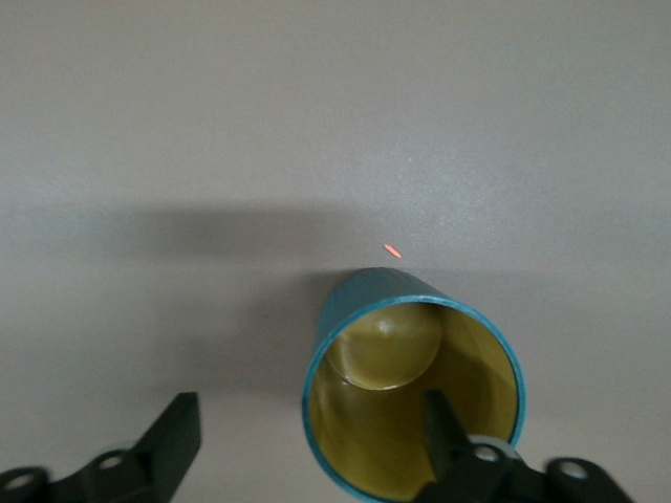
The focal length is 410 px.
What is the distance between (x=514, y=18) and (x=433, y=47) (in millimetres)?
49

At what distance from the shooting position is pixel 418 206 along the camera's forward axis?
23.5 centimetres

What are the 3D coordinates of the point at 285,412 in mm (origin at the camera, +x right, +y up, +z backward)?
(-32, -96, -244)

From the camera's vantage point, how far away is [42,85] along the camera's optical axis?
22.7 centimetres

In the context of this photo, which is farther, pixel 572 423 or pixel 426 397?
pixel 572 423

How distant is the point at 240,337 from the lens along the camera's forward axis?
24.0 cm

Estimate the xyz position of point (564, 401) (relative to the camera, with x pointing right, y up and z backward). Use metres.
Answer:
(0.138, -0.091, -0.246)

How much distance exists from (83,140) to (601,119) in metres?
0.298

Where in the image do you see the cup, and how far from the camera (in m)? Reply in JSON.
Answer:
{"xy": [390, 418], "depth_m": 0.211}

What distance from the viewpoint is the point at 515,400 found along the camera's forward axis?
0.152m

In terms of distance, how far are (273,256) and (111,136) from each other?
0.376 feet

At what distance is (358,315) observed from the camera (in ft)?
0.472

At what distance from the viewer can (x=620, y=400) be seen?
24.6 cm

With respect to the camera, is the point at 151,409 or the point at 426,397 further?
the point at 151,409

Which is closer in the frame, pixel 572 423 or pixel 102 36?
pixel 102 36

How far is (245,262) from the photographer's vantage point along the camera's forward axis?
9.31 inches

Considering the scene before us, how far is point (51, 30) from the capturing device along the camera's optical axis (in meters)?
0.225

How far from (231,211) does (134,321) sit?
8.7 centimetres
